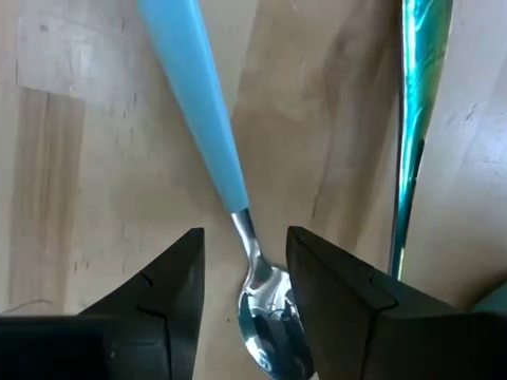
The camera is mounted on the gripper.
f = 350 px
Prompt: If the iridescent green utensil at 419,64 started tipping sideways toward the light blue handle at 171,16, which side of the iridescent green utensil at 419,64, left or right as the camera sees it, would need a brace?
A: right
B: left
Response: B

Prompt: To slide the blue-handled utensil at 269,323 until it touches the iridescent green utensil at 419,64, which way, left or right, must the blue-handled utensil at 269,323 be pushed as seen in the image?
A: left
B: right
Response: B

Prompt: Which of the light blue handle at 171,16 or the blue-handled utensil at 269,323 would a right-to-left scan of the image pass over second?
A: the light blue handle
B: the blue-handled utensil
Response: A

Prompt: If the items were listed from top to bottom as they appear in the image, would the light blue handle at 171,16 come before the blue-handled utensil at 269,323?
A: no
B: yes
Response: B

